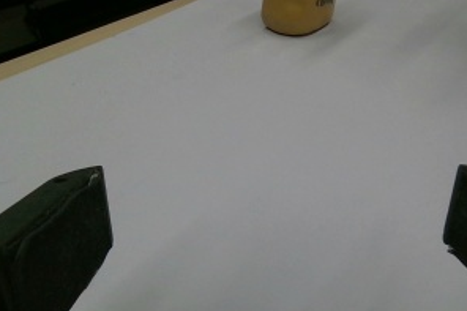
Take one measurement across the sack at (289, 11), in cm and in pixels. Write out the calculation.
Physical size: about 7.7 cm
Edge pixels: (262, 11), (333, 11)
Size in the image = 333 - 262 = 71 px
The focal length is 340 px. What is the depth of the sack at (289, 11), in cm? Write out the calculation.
Distance from the camera = focal length * physical size / size in the image = 340 * 7.7 / 71 = 36.9 cm
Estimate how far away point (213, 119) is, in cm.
26.0
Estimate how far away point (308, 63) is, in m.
0.321
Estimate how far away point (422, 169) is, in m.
0.212
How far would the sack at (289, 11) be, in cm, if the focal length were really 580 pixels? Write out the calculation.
Distance from the camera = focal length * physical size / size in the image = 580 * 7.7 / 71 = 62.9 cm
